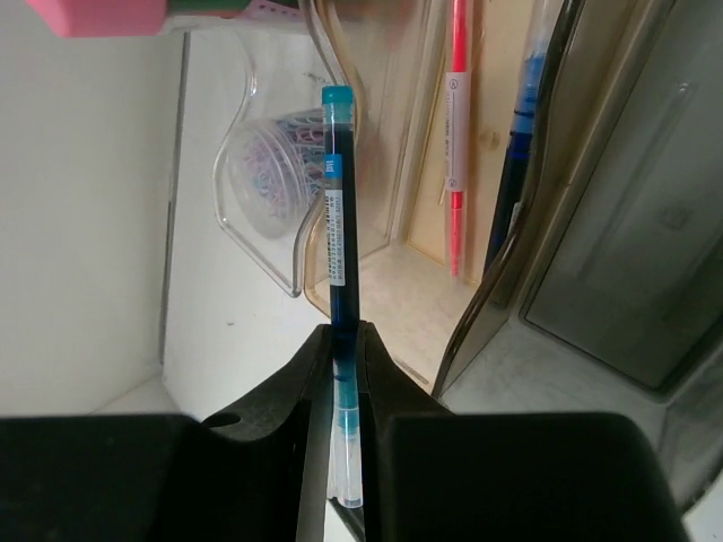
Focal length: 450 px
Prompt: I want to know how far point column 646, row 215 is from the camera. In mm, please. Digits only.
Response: 154

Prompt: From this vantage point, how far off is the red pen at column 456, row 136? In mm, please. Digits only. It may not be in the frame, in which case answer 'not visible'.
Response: 185

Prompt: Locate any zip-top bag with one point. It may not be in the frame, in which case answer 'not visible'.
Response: not visible

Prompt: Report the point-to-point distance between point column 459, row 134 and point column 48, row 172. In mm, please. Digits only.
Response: 332

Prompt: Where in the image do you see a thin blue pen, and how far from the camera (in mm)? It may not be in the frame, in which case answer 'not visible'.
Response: column 339, row 226, 128 mm

